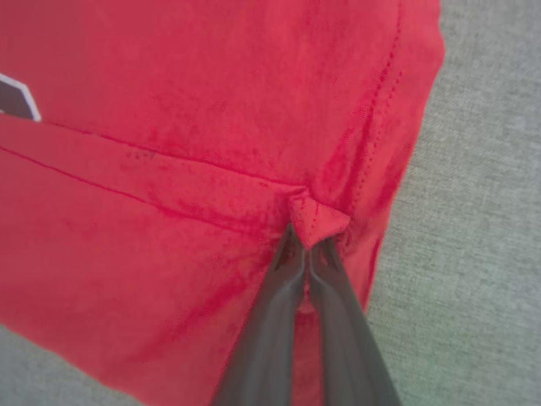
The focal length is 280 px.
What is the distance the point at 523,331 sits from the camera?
0.082 metres

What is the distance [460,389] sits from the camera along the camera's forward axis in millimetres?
87

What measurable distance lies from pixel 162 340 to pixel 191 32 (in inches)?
4.51

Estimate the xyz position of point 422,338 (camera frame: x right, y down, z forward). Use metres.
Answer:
(0.052, 0.046, 0.089)

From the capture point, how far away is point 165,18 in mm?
104

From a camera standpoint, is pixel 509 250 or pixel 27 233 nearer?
pixel 509 250

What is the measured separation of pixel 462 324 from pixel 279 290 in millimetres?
66

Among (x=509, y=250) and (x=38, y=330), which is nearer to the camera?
(x=509, y=250)

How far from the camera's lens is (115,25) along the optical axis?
0.356 feet

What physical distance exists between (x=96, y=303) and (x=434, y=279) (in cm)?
12.6

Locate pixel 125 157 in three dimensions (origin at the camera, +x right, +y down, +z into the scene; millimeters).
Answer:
(-54, -17, 109)

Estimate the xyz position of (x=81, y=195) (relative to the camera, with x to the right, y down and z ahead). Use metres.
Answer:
(-0.073, -0.003, 0.113)

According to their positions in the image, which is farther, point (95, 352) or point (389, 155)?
point (95, 352)

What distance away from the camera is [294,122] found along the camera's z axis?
0.095 metres

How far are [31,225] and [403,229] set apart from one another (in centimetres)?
14.3

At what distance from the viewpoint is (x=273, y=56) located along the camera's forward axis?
0.095 meters

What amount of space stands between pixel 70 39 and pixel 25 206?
0.225ft

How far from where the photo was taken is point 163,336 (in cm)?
10.9

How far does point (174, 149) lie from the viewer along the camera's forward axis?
106mm

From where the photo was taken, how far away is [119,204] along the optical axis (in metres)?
0.110

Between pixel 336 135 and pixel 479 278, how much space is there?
0.067 meters
